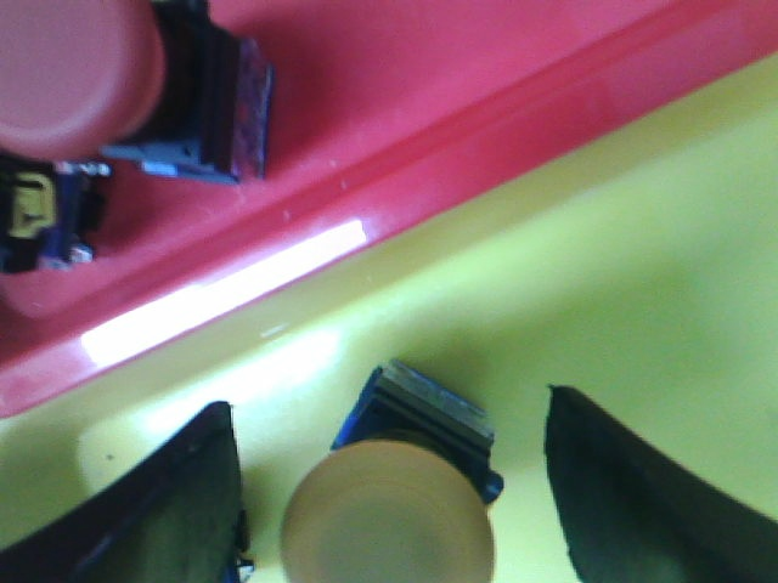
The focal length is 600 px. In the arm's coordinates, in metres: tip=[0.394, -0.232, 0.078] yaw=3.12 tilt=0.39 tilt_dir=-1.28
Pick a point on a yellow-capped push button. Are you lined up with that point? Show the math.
Yellow-capped push button: at (392, 541)
Spot straight below the gripper: (400, 441)
Gap right in the picture ~ 0.000 m
Gap up in the picture ~ -0.012 m
Picture right, in the arm's axes = (cos(yaw), sin(yaw)) = (cos(3.12), sin(3.12)) = (-1.000, 0.022)
Picture up, in the arm's axes = (-sin(yaw), cos(yaw)) = (-0.022, -1.000)
Move = gap right * picture right + gap up * picture up = 0.000 * (-1.000, 0.022) + (-0.012) * (-0.022, -1.000) = (0.000, 0.012) m
New position = tip + move = (0.394, -0.232) + (0.000, 0.012) = (0.394, -0.220) m
Distance to move = sqrt(0.000**2 + 0.012**2) = 0.012 m
Lined up (within 0.02 m)? 0.012 < 0.02, so yes
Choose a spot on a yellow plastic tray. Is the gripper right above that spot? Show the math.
Yellow plastic tray: at (633, 269)
Spot straight below the gripper: (400, 441)
Gap right in the picture ~ 0.060 m
Gap up in the picture ~ 0.033 m
Picture right, in the arm's axes = (cos(yaw), sin(yaw)) = (cos(3.12), sin(3.12)) = (-1.000, 0.022)
Picture up, in the arm's axes = (-sin(yaw), cos(yaw)) = (-0.022, -1.000)
Move = gap right * picture right + gap up * picture up = 0.060 * (-1.000, 0.022) + 0.033 * (-0.022, -1.000) = (-0.061, -0.032) m
New position = tip + move = (0.394, -0.232) + (-0.061, -0.032) = (0.333, -0.264) m
Distance to move = sqrt((-0.061)**2 + (-0.032)**2) = 0.069 m
Lined up (within 0.02 m)? 0.069 >= 0.02, so no
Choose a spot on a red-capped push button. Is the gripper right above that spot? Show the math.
Red-capped push button: at (72, 67)
Spot straight below the gripper: (400, 441)
Gap right in the picture ~ -0.048 m
Gap up in the picture ~ 0.067 m
Picture right, in the arm's axes = (cos(yaw), sin(yaw)) = (cos(3.12), sin(3.12)) = (-1.000, 0.022)
Picture up, in the arm's axes = (-sin(yaw), cos(yaw)) = (-0.022, -1.000)
Move = gap right * picture right + gap up * picture up = -0.048 * (-1.000, 0.022) + 0.067 * (-0.022, -1.000) = (0.047, -0.068) m
New position = tip + move = (0.394, -0.232) + (0.047, -0.068) = (0.441, -0.300) m
Distance to move = sqrt(0.047**2 + (-0.068)**2) = 0.083 m
Lined up (within 0.02 m)? 0.083 >= 0.02, so no
